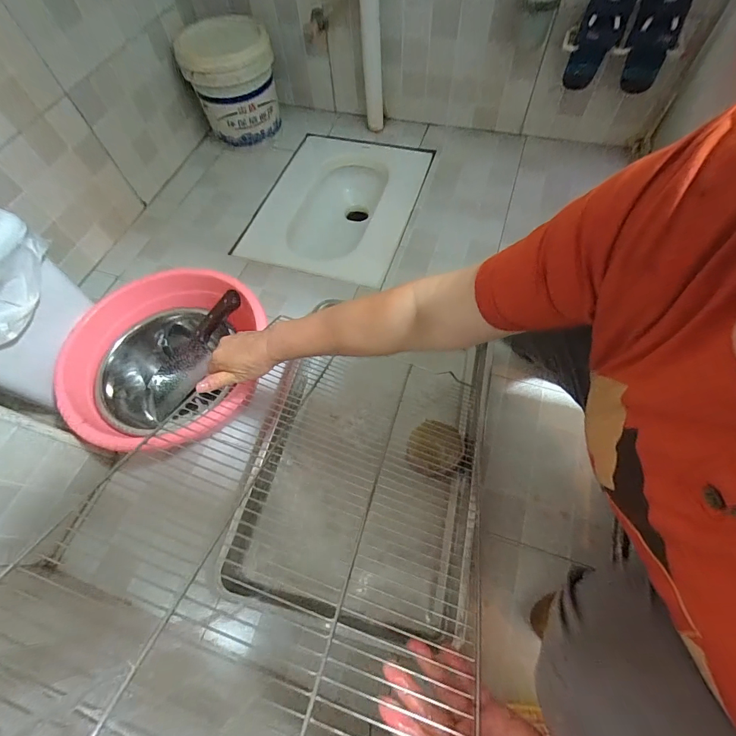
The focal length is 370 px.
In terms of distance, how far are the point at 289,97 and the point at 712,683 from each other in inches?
60.33

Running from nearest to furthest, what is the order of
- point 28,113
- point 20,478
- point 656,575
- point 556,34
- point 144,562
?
point 656,575 → point 20,478 → point 144,562 → point 28,113 → point 556,34

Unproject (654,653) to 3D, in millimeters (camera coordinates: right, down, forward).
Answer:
(189, 187, 245)

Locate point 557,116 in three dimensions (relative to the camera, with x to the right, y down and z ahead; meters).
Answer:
(0.521, -0.692, 1.027)

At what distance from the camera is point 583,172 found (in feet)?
3.477

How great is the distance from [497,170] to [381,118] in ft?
1.369

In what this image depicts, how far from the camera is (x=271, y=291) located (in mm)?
876

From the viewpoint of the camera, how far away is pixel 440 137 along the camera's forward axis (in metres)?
1.179

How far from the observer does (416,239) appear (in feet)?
3.186

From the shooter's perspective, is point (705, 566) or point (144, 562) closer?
point (705, 566)

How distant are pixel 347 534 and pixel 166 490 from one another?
348 millimetres

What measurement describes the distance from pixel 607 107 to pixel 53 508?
59.14 inches

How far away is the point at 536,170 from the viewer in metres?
1.061

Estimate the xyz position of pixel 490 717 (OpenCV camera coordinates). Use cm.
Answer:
(10.1, 28.7, 30.7)

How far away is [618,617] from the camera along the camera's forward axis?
0.888 ft

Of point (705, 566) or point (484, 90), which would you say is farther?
point (484, 90)

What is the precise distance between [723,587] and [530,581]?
451mm

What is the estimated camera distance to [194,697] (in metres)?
0.412

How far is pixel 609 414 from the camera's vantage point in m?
0.283

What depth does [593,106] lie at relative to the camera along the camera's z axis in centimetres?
98.2

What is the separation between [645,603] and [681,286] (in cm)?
23.0

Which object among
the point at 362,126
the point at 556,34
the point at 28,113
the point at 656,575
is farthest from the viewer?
the point at 362,126

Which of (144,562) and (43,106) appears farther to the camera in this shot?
(43,106)
